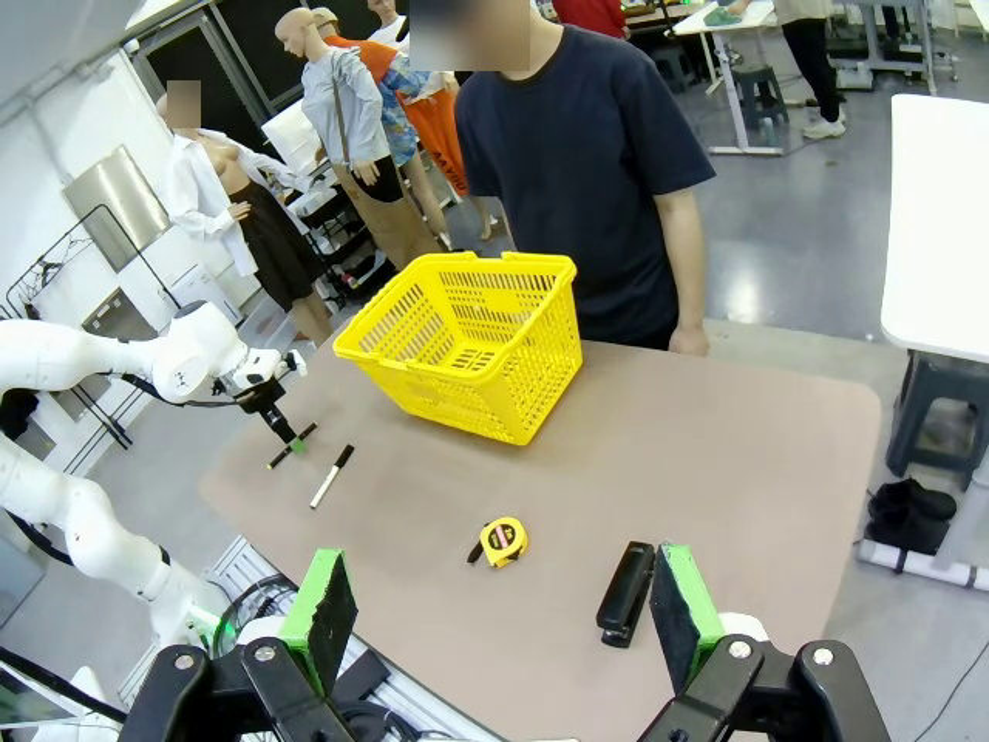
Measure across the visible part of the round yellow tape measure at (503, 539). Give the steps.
Real size ≈ 6.9 cm
Edge pixels: (491, 565), (514, 518)
Size in pixels = √((514 - 491)² + (565 - 518)²) = 52 px
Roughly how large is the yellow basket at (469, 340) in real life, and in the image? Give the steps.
Real size ≈ 37.3 cm
Edge pixels: (372, 300), (580, 363)
Size in pixels = √((580 - 372)² + (363 - 300)²) = 217 px
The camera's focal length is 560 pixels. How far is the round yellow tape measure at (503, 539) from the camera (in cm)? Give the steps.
Depth = focal length · real size / size in pixels = 560 · 6.9 / 52 = 74.3 cm
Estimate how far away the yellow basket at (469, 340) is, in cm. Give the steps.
Depth = focal length · real size / size in pixels = 560 · 37.3 / 217 = 96.3 cm
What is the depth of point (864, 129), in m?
2.84
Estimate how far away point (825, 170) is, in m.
2.68
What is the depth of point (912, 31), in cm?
319.1
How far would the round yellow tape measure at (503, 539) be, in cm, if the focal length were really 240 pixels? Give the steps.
Depth = focal length · real size / size in pixels = 240 · 6.9 / 52 = 31.8 cm
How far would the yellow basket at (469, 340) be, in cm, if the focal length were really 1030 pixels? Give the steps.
Depth = focal length · real size / size in pixels = 1030 · 37.3 / 217 = 177.0 cm
